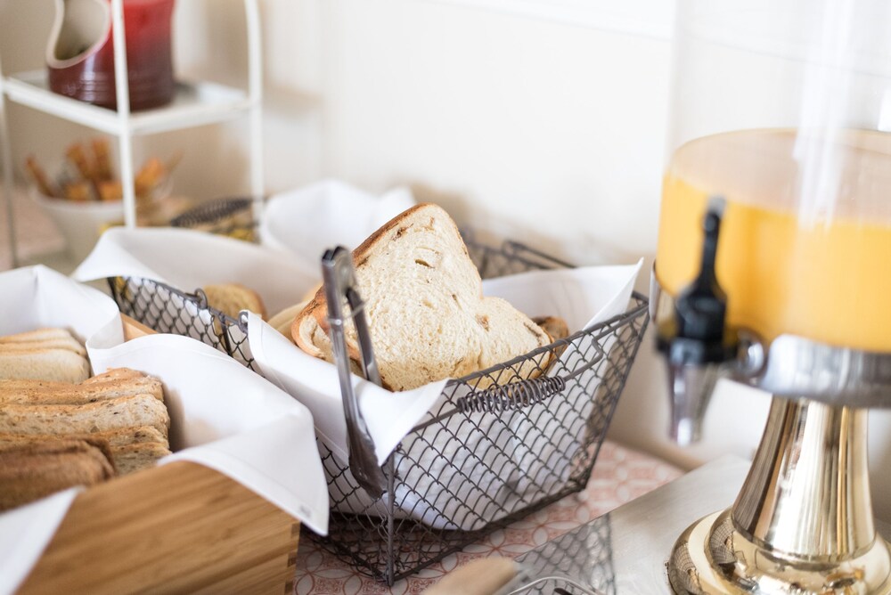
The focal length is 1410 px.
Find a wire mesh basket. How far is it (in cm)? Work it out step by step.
Position in the image: (461, 436)
Edges: (122, 311), (603, 436)
Size in pixels = sqrt((603 - 122)^2 + (436 - 311)^2) = 497 px
Physical size ≈ 35.9 cm
Depth = focal length * physical size / size in pixels = 1410 * 35.9 / 497 = 101.8 cm
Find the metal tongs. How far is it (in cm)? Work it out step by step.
Position in the image: (336, 322)
Edges: (336, 248), (371, 495)
Size in pixels = sqrt((371 - 336)^2 + (495 - 248)^2) = 249 px
Physical size ≈ 15.9 cm
Depth = focal length * physical size / size in pixels = 1410 * 15.9 / 249 = 90.0 cm
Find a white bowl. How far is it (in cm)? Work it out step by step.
Position in the image: (80, 220)
Edges: (31, 196), (122, 221)
Size in pixels = sqrt((122 - 31)^2 + (221 - 196)^2) = 94 px
Physical size ≈ 9.7 cm
Depth = focal length * physical size / size in pixels = 1410 * 9.7 / 94 = 145.5 cm
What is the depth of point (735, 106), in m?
0.878
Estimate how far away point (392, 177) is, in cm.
140.7
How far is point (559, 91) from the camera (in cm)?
120.8
